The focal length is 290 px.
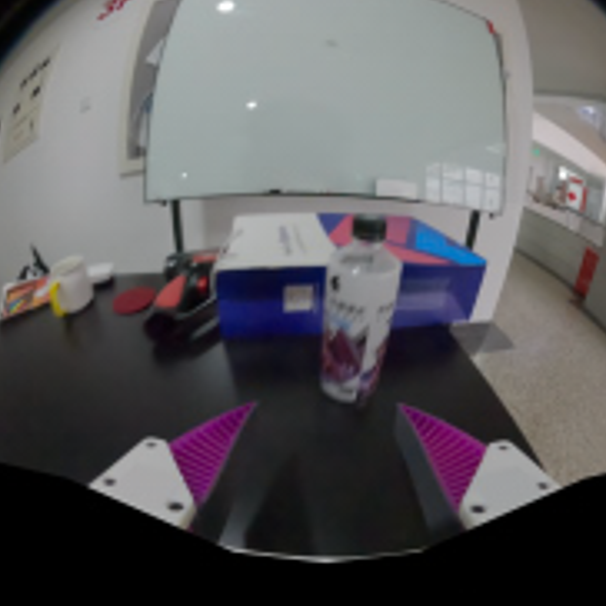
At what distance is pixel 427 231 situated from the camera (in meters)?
0.52

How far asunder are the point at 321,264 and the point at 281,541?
12.08 inches

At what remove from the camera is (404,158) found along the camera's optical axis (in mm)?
757

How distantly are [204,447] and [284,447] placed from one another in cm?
15.9

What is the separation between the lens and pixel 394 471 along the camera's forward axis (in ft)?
0.73

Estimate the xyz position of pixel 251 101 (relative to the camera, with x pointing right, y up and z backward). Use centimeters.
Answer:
(-15.8, 56.5, -66.8)

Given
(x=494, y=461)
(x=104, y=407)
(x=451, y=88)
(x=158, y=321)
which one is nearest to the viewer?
(x=494, y=461)

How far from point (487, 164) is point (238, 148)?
81.7cm

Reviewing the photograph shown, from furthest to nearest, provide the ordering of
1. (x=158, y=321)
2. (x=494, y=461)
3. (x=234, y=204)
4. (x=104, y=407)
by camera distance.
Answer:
(x=234, y=204) > (x=158, y=321) > (x=104, y=407) > (x=494, y=461)

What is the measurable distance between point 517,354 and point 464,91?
164.0 cm

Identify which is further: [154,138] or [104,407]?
[154,138]

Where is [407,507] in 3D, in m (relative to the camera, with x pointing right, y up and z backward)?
(0.083, -0.173, -0.187)

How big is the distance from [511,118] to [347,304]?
63.39 inches

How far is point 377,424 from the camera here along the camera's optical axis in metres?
0.27

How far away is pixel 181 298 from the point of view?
39.4cm

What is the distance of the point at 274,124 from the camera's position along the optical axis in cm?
70.2

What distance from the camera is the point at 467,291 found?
41.4 centimetres

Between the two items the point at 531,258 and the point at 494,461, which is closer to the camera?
the point at 494,461

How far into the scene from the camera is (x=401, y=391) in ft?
1.03

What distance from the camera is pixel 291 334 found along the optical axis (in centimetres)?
40.6

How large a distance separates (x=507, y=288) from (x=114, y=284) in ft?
10.53

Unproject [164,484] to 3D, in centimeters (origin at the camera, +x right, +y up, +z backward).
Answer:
(-4.7, -6.0, -7.4)

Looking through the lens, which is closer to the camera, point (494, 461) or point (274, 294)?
point (494, 461)
